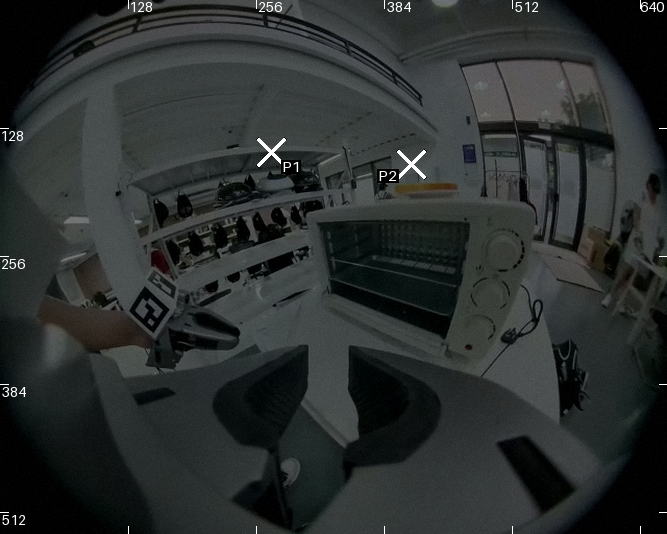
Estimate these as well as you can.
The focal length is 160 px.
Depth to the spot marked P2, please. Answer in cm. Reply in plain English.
Measured from the camera, the spot marked P2 is 347.2 centimeters away.
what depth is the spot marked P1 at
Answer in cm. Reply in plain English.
The camera is separated from the spot marked P1 by 104.3 centimeters.
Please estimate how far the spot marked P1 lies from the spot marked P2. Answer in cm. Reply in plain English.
The vector from the spot marked P1 to the spot marked P2 has a length of 399.9 centimeters.
